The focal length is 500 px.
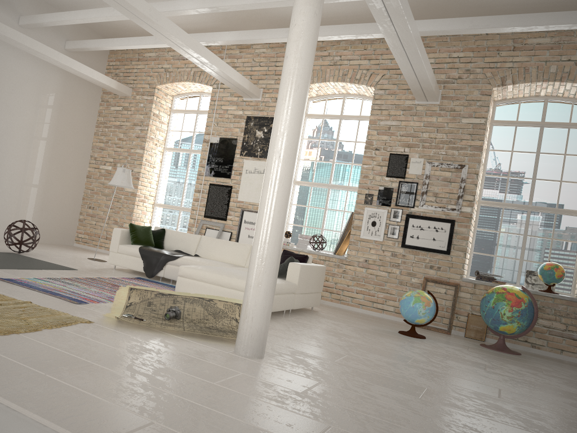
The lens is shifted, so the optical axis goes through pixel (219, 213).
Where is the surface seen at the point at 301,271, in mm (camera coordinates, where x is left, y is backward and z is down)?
(-1068, -6547, 750)

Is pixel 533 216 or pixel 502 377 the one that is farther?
pixel 533 216

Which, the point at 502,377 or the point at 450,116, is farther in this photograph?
the point at 450,116

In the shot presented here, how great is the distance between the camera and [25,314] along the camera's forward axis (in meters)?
3.98

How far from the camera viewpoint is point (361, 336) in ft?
18.9

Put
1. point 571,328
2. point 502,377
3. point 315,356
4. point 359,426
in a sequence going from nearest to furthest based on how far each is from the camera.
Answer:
point 359,426, point 315,356, point 502,377, point 571,328

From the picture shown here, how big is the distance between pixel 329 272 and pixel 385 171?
1903 millimetres

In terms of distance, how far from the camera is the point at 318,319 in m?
6.54

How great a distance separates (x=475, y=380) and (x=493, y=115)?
5224mm

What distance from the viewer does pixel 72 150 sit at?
11056mm

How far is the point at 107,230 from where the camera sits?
36.1 feet

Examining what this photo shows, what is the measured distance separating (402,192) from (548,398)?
4220 millimetres

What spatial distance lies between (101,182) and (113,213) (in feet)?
2.74

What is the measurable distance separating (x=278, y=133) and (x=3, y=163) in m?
7.34

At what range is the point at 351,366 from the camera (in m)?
4.17

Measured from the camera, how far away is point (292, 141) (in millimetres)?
3916

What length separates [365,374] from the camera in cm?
399

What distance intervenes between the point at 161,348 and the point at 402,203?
18.2ft

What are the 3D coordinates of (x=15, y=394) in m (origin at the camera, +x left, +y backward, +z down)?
(0.97, -2.39, 0.86)

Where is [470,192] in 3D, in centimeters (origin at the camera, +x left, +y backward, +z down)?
(-376, -754, -32)

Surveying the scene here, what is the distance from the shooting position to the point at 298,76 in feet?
12.9

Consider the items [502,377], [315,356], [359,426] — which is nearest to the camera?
[359,426]

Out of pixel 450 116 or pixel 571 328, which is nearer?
pixel 571 328
